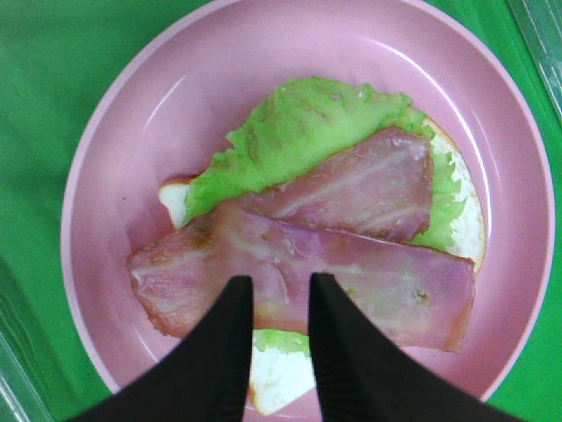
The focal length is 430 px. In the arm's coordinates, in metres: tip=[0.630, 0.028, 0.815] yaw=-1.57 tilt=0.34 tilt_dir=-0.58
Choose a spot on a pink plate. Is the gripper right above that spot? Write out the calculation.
Pink plate: at (196, 81)
Spot straight below the gripper: (251, 260)
Gap right in the image ~ -0.021 m
Gap up in the image ~ 0.073 m
Image right, in the arm's axes = (cos(yaw), sin(yaw)) = (cos(-1.57), sin(-1.57)) = (0.001, -1.000)
Image up, in the arm's axes = (-sin(yaw), cos(yaw)) = (1.000, 0.001)
Move = gap right * image right + gap up * image up = -0.021 * (0.001, -1.000) + 0.073 * (1.000, 0.001) = (0.073, 0.021) m
Target = tip + move = (0.630, 0.028) + (0.073, 0.021) = (0.703, 0.049) m
Length of the move = sqrt(0.073**2 + 0.021**2) = 0.076 m
Lined up (within 0.02 m)? 0.076 >= 0.02, so no
